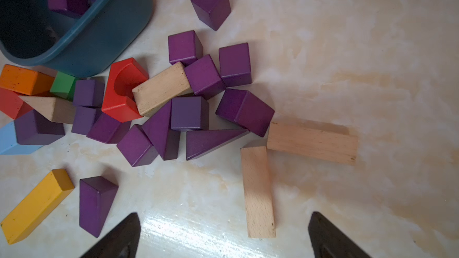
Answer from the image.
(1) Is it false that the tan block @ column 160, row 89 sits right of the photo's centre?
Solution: yes
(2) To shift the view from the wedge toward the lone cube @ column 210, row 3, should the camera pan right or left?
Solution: right
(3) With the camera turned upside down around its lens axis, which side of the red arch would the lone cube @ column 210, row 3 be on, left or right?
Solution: left
